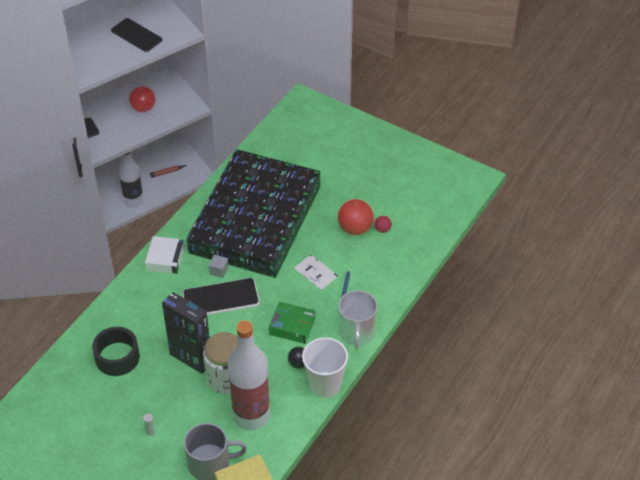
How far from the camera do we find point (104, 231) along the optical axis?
11.699 feet

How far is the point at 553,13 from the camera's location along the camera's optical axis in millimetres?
4538

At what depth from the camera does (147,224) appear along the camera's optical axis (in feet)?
12.887

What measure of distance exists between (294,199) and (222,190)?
0.166 m

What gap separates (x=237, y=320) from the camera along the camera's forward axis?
282.2 cm

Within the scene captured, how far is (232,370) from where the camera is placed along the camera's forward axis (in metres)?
2.509

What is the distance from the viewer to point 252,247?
288.0 centimetres

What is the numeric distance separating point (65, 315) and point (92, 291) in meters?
0.106

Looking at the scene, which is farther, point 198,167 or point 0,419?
point 198,167

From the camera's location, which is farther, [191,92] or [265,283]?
[191,92]

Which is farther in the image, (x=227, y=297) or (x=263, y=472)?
(x=227, y=297)

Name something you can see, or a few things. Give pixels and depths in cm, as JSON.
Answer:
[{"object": "jar", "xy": [219, 360], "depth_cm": 261.7}]

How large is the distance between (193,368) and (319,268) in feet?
1.230

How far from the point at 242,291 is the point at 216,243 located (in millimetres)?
122

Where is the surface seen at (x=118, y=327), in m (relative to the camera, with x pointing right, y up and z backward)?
(-0.421, -0.183, -2.752)

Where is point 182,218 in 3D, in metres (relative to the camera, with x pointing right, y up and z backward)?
(-0.314, 0.049, -3.009)

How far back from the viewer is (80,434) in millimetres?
2641

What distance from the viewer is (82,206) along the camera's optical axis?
348.1 centimetres
